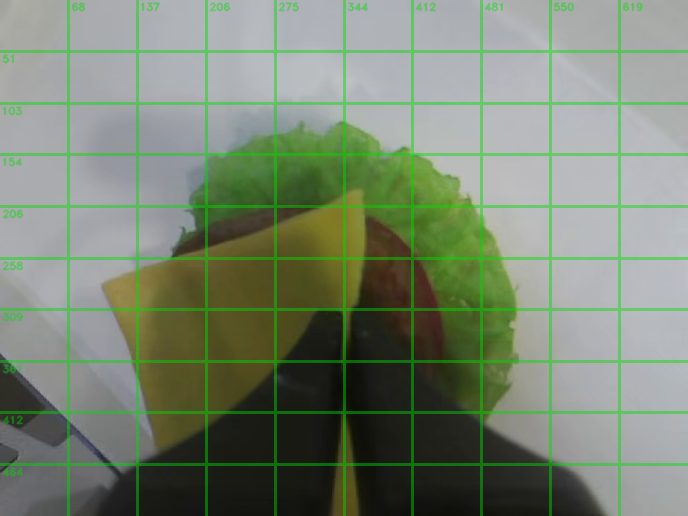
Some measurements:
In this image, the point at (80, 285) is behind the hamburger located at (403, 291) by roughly 0.078m.
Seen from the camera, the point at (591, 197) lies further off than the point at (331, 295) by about 0.029m.
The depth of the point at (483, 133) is 0.172m.
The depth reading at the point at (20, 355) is 0.210m.
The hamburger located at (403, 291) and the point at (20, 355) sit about 0.163m from each other.
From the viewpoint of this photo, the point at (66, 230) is 0.221m away.
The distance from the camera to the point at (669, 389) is 0.163m.
